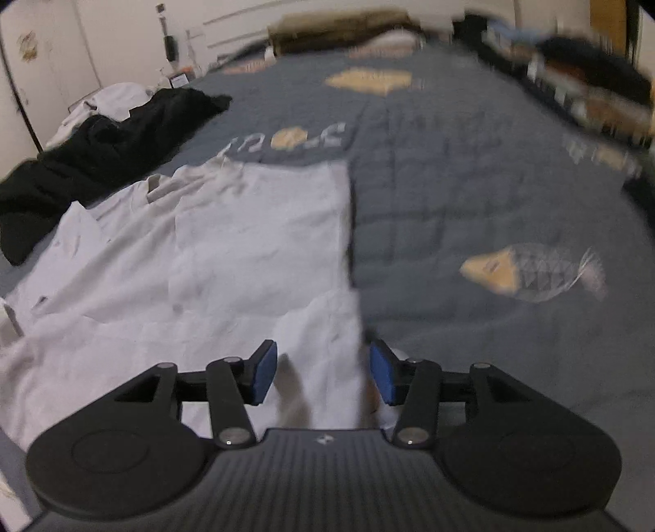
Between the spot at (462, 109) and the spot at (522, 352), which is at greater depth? The farther one is the spot at (462, 109).
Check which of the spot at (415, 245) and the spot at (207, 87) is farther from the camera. Looks like the spot at (207, 87).
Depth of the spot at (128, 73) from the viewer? About 1547 mm.
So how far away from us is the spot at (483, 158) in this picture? That's 327 mm.
